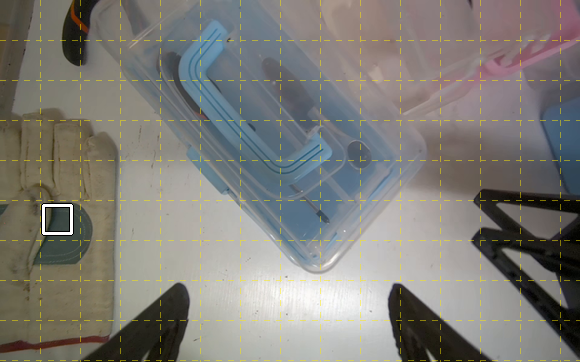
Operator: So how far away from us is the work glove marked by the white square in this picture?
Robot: Close to 24.3 cm.
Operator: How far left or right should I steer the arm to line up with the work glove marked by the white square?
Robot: Roughly 28.0 cm to the left for the work glove marked by the white square.
